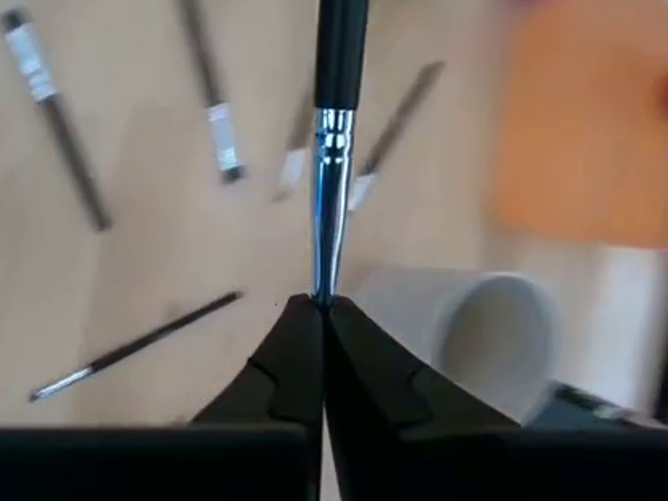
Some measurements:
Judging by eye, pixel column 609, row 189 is 48.7 centimetres from the camera.
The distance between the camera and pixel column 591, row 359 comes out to 49.9 centimetres.
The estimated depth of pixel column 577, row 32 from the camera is 45.2 centimetres.
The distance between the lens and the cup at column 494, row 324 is 32.9 centimetres.
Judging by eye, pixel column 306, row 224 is 36.3 centimetres from the camera.
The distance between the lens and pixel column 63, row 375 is 30.3 centimetres.
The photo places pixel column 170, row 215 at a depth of 32.1 centimetres.
